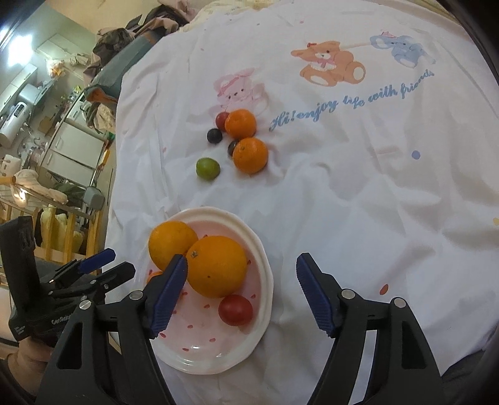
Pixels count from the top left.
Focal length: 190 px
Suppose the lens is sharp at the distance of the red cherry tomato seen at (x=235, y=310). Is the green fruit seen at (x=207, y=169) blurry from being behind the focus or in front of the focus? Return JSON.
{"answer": "behind the focus"}
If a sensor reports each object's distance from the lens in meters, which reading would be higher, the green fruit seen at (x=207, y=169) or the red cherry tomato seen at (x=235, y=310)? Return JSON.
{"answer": "the green fruit"}
